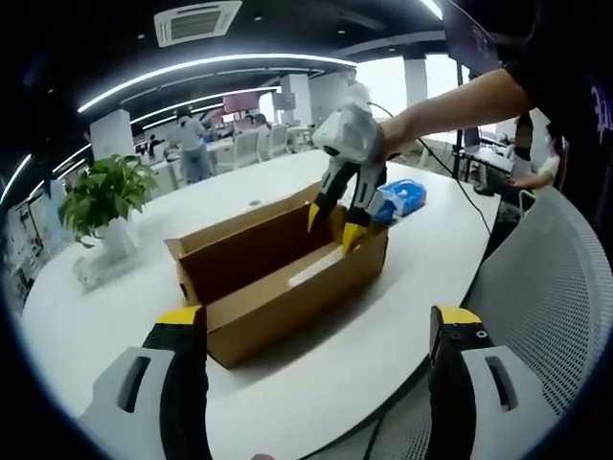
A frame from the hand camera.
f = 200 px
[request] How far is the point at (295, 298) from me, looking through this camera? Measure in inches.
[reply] 8.3 inches.
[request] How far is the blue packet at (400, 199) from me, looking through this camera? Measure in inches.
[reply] 18.1 inches.
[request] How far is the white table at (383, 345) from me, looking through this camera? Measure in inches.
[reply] 8.3 inches.
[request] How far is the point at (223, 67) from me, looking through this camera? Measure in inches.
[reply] 145.8 inches.
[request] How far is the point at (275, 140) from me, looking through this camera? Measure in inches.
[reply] 110.0 inches.
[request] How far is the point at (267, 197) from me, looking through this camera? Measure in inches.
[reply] 25.7 inches.
